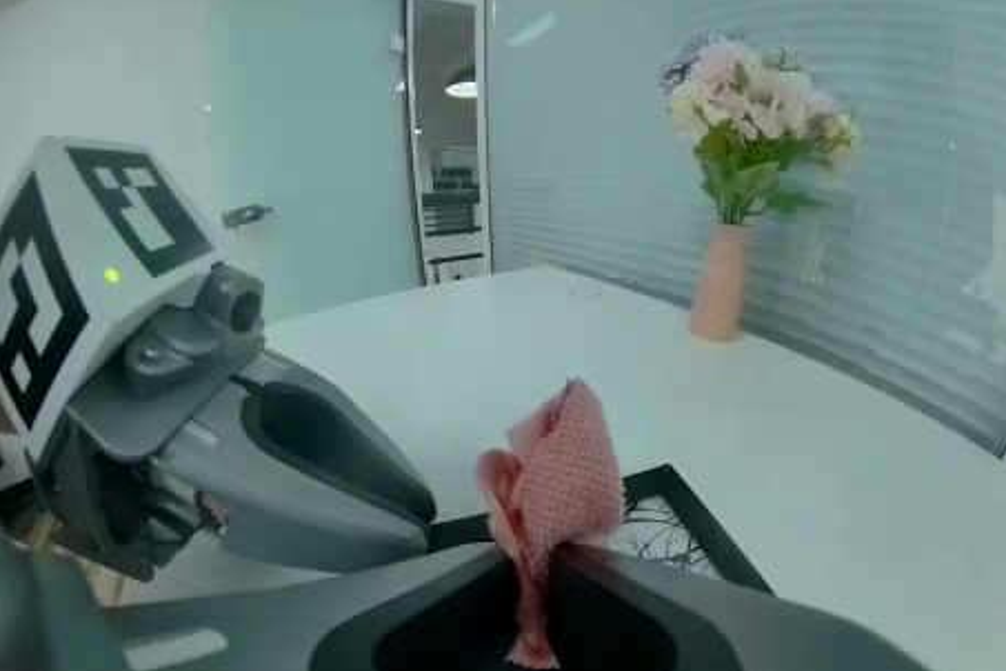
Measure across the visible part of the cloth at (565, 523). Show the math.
Real span ≈ 4.3 cm
Edges: (493, 537), (622, 513)
Span in the image = √((622 − 493)² + (537 − 513)²) = 131 px
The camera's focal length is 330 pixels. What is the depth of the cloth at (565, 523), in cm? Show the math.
Distance = focal length × real span ÷ span in the image = 330 × 4.3 ÷ 131 = 10.8 cm
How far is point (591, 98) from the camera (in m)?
0.48
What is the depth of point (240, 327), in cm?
11.1
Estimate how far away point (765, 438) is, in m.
0.21
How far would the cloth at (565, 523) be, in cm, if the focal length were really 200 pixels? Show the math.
Distance = focal length × real span ÷ span in the image = 200 × 4.3 ÷ 131 = 6.6 cm
